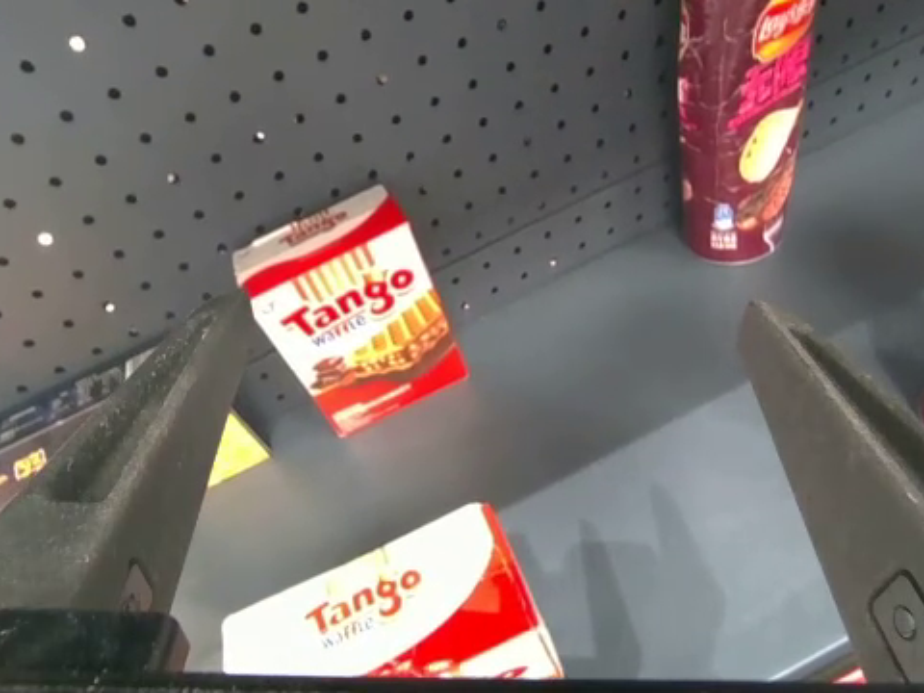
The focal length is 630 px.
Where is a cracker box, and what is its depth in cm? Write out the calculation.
Pixel: (332, 276)
Edge pixels: (278, 348), (427, 277)
Apparent size = sqrt((427 - 278)^2 + (348 - 277)^2) = 165 px
Actual size ≈ 9.3 cm
Distance = focal length * actual size / apparent size = 630 * 9.3 / 165 = 35.5 cm
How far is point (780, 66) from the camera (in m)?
0.35
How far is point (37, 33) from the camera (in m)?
0.26
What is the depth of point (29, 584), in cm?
6.4
